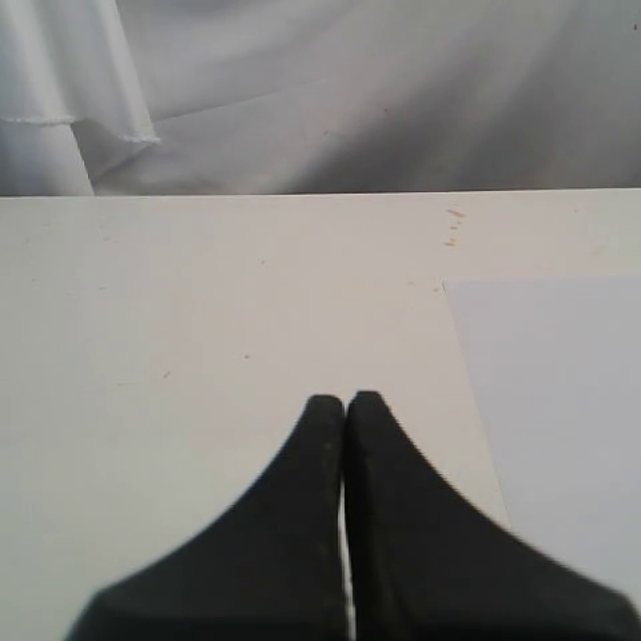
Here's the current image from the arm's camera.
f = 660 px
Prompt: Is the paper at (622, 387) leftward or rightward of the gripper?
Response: Right.

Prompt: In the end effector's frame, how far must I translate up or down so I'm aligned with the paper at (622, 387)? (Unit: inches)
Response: Down 5.5 inches.

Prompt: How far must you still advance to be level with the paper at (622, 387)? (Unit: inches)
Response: 11.2 inches.

